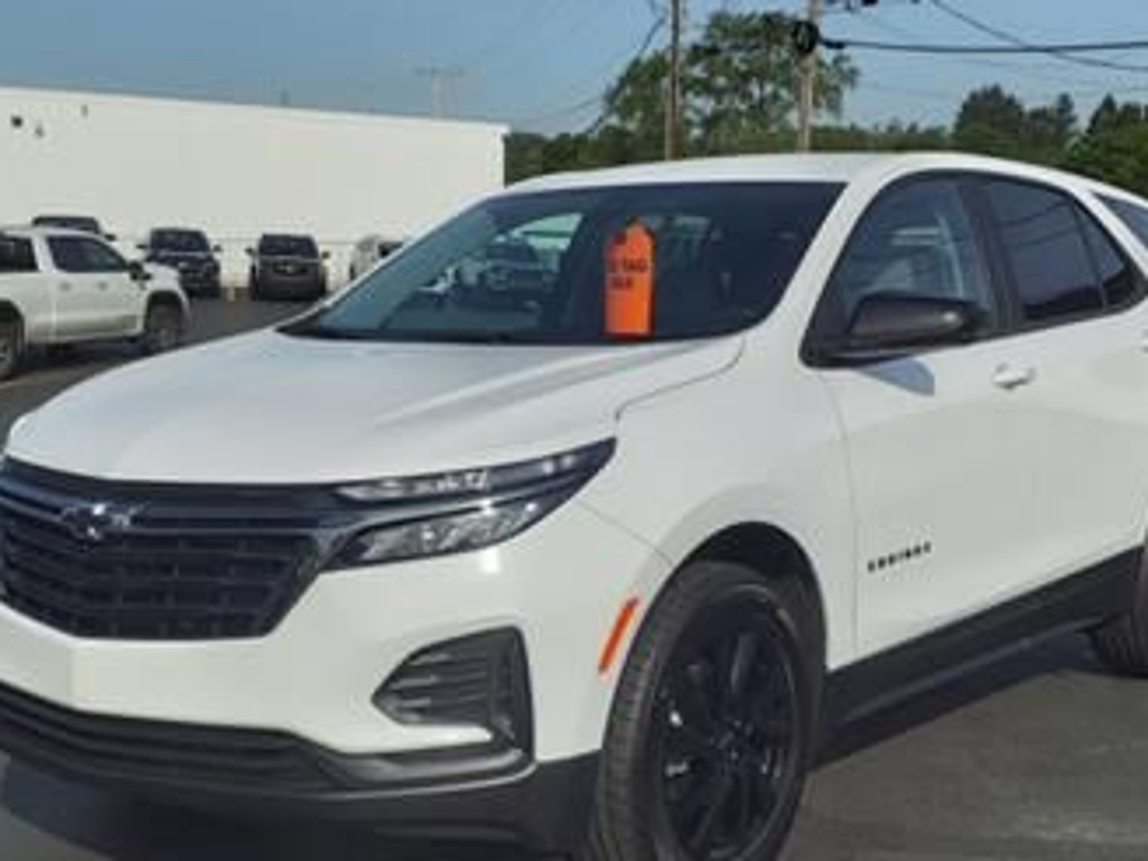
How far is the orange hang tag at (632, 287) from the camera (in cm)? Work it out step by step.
Edge pixels: (630, 222), (630, 340)
Physical size ≈ 30.6 cm
Size in the image = 340 − 222 = 118 px
Focal length ≈ 1820 px
Distance = focal length × physical size ÷ size in the image = 1820 × 30.6 ÷ 118 = 472.0 cm
